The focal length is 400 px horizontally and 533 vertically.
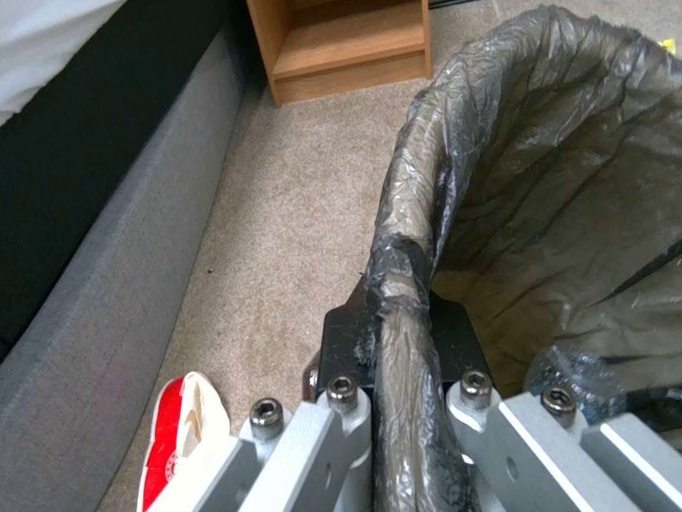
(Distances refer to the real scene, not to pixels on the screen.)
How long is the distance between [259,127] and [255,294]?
0.396m

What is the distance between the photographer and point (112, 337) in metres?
0.529

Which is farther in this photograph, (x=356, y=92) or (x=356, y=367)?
(x=356, y=92)

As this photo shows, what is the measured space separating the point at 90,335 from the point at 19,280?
8.7 cm

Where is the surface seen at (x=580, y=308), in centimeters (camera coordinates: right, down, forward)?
(12.1, 2.0, 19.6)

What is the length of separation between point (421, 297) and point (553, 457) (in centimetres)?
4.7

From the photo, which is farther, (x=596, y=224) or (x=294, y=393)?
(x=294, y=393)

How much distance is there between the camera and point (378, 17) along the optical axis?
3.206ft

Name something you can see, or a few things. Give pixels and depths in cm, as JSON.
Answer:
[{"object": "red-and-white packet", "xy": [173, 443], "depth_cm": 49.6}, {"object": "dark bag liner", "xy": [587, 214], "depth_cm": 18.6}]

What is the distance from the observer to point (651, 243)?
178 millimetres

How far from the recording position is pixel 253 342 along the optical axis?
0.601 meters

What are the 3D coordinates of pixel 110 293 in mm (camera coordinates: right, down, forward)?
(-297, 36, 527)

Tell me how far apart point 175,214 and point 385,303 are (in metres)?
0.634

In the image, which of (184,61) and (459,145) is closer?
(459,145)

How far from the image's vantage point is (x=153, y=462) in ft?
1.623

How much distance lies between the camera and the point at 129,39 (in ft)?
1.929

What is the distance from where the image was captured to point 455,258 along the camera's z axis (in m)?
0.204

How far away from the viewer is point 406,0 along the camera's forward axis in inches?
39.02
